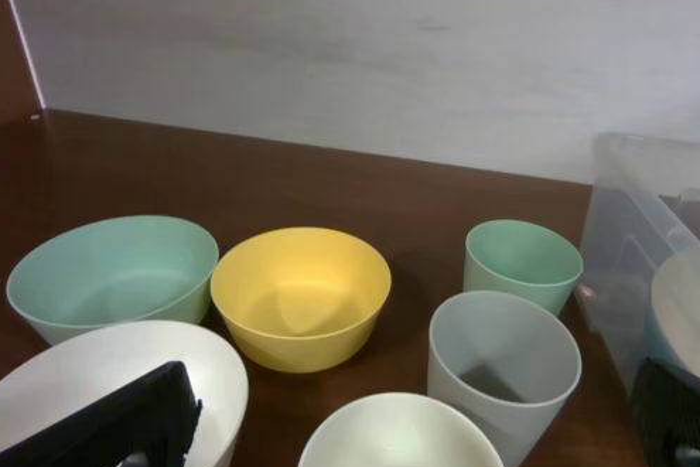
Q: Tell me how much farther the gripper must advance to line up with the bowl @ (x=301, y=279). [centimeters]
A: 24.0 cm
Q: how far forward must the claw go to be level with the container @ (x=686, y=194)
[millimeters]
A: 289 mm
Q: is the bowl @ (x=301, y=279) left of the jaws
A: yes
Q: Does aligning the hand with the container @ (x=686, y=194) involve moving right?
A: yes
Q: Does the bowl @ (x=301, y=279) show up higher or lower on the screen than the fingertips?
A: higher
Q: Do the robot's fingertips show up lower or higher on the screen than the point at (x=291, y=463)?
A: higher
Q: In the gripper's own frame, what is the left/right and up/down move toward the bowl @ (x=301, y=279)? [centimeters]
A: left by 9.4 cm, then down by 13.2 cm
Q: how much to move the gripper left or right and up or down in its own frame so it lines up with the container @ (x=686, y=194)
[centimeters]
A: right by 22.8 cm, then down by 7.8 cm
